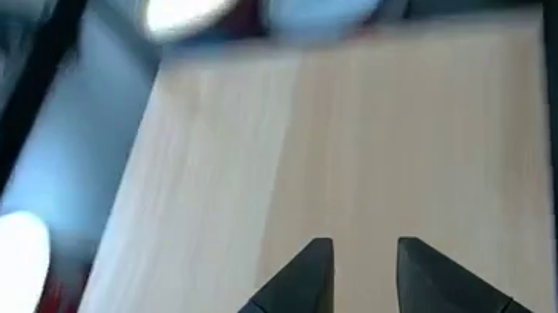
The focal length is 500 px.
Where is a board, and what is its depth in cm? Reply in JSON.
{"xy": [338, 126], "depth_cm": 22.8}
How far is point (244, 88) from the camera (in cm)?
25.6
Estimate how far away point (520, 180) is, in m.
0.189
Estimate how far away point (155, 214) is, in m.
0.236
